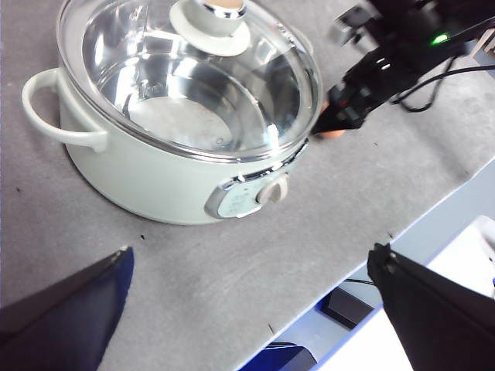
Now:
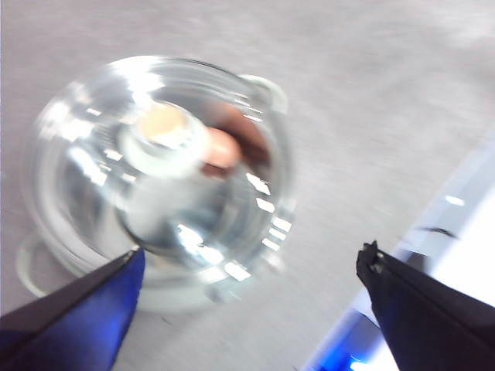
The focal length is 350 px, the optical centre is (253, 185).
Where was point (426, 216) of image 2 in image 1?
[412, 221]
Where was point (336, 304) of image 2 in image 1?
[317, 271]
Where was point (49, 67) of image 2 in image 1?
out of view
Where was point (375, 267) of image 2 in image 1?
on the gripper
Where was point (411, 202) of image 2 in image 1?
[400, 204]
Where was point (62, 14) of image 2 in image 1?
out of view
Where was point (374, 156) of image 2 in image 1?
[373, 156]
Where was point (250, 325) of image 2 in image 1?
[228, 265]
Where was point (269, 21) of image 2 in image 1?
[300, 19]
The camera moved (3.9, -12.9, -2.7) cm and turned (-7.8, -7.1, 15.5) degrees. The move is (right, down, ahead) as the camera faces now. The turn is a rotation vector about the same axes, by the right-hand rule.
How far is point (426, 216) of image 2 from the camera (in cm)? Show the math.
Match in image 1: (412, 221)
Lens distortion: small
With the camera's turn undone = (412, 221) rotated by (7.8, 7.1, -15.5) degrees = (466, 121)
Disparity in y = 121 - 216 = -95 px
Pixels from centre = 121 - 185 = -64 px
Depth = (focal length * move down - pixels from centre * move ahead) / disparity = (350 * (-12.9) - (-64) * (-2.7)) / (-95) = (-4515 - 172.8) / (-95) = -4687.8 / (-95) = 49.3 cm
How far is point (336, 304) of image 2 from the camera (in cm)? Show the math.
Match in image 1: (317, 271)
Lens distortion: small
With the camera's turn undone = (317, 271) rotated by (7.8, 7.1, -15.5) degrees = (376, 198)
Disparity in y = 198 - 304 = -106 px
Pixels from centre = 198 - 185 = 13 px
Depth = (focal length * move down - pixels from centre * move ahead) / disparity = (350 * (-12.9) - 13 * (-2.7)) / (-106) = (-4515 - (-35.1)) / (-106) = -4479.9 / (-106) = 42.3 cm
